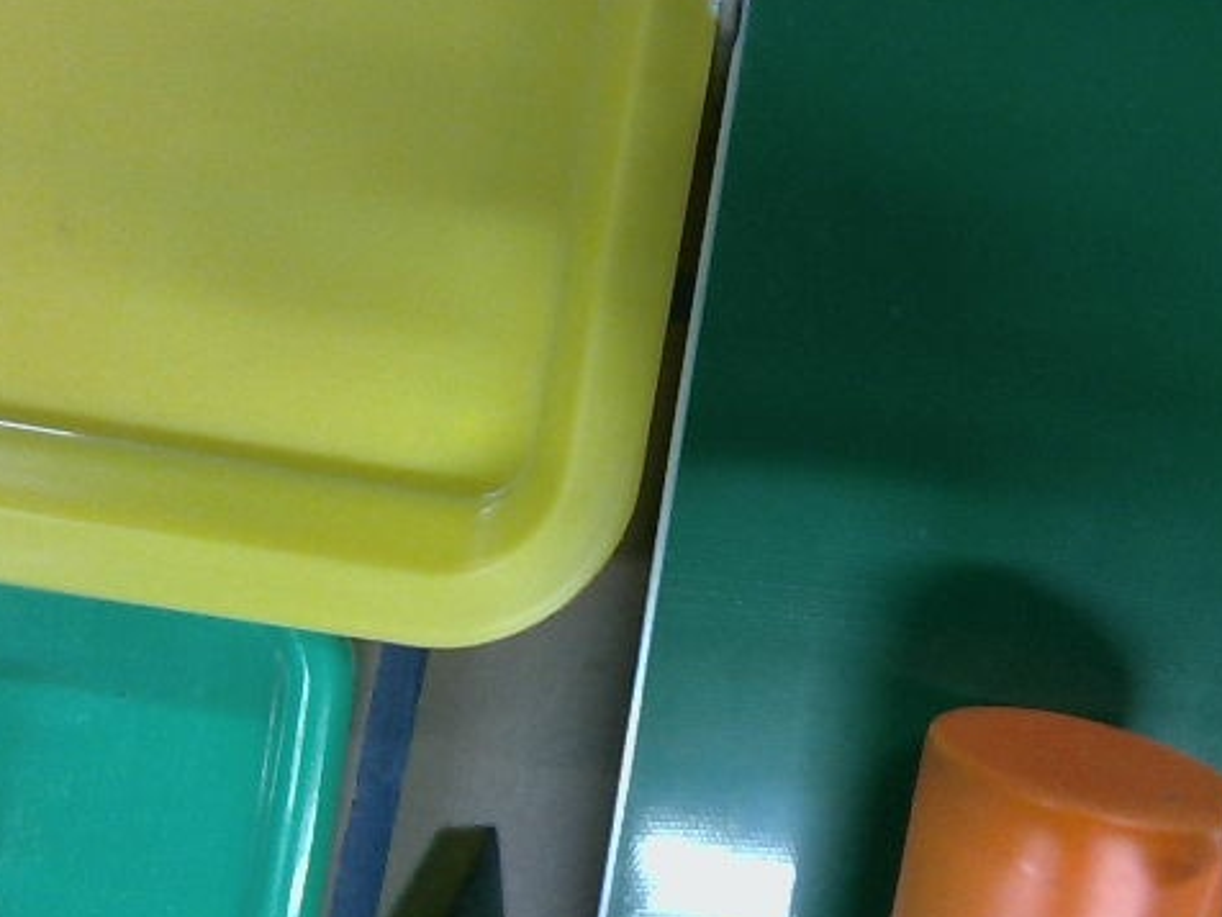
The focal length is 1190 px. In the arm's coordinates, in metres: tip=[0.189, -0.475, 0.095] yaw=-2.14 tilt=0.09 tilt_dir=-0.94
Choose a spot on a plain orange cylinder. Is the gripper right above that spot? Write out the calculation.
Plain orange cylinder: at (1061, 877)
Going straight down, the gripper lands at: (838, 787)
Error right in the image ≈ 0.025 m
Error up in the image ≈ 0.000 m
Image right, in the arm's axes = (cos(yaw), sin(yaw)) = (cos(-2.14), sin(-2.14)) = (-0.539, -0.842)
Image up, in the arm's axes = (-sin(yaw), cos(yaw)) = (0.842, -0.539)
Move = error right × image right + error up × image up = 0.025 × (-0.539, -0.842) + 0.000 × (0.842, -0.539) = (-0.013, -0.021) m
New position = tip + move = (0.189, -0.475) + (-0.013, -0.021) = (0.176, -0.496) m
Length of the move = √((-0.013)² + (-0.021)²) = 0.025 m
Lined up (within 0.02 m)? 0.025 ≥ 0.02, so no
